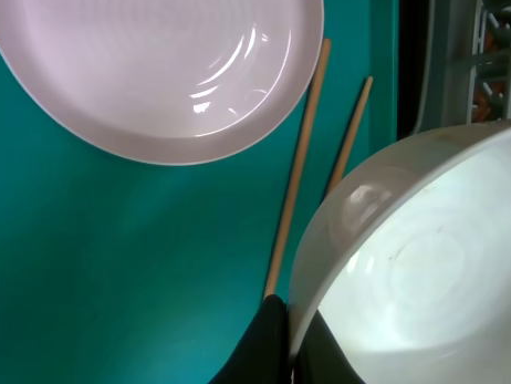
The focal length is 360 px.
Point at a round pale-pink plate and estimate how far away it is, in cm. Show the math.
Pixel: (145, 62)
Edge pixels: (13, 75), (312, 75)
Size in pixels = 312 - 13 = 299 px
True size ≈ 17.1 cm
Distance = focal length * true size / size in pixels = 360 * 17.1 / 299 = 20.6 cm
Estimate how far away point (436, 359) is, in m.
0.129
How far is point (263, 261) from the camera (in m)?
0.271
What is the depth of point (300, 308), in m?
0.076
